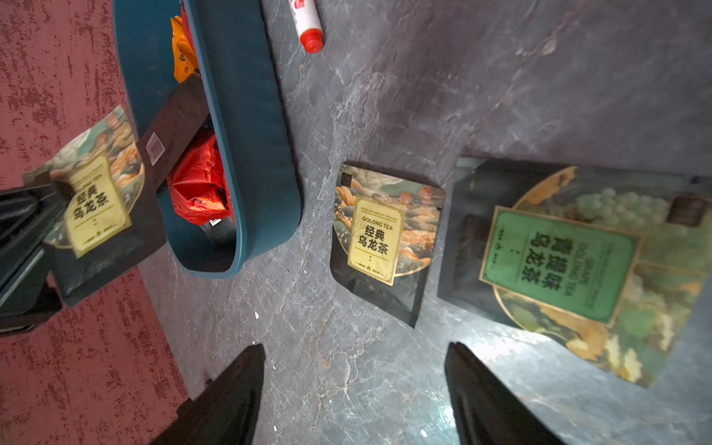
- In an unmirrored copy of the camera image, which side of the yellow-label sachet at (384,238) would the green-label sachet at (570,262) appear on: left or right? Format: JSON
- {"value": "right"}
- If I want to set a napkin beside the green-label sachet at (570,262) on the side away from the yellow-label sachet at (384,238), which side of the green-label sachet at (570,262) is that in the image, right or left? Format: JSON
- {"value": "right"}
